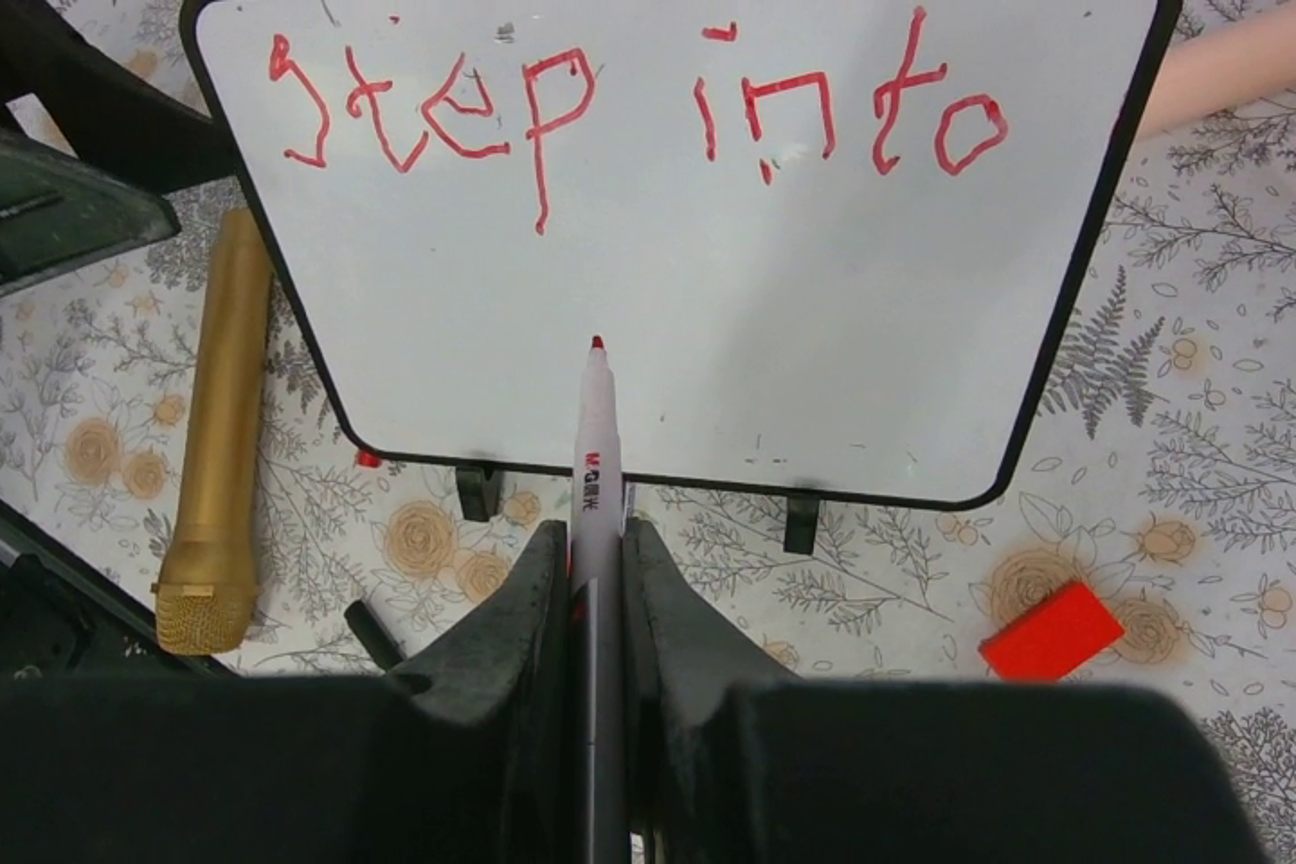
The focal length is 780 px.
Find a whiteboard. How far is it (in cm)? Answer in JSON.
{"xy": [767, 306], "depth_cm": 28.1}
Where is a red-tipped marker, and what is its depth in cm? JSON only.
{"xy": [598, 432], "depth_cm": 16.4}
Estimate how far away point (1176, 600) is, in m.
0.322
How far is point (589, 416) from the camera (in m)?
0.170
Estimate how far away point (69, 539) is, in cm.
44.7
